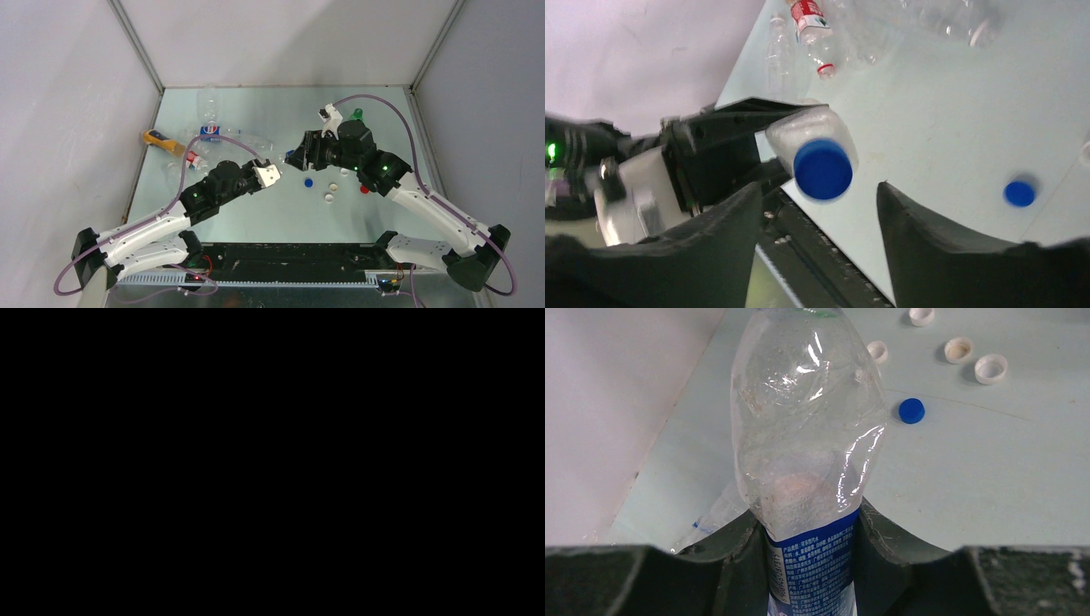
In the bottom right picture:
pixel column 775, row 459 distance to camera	3 in.
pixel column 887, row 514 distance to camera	13 in.
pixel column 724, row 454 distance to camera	19 in.
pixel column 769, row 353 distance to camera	3 in.
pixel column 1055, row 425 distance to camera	11 in.
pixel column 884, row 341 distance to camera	15 in.
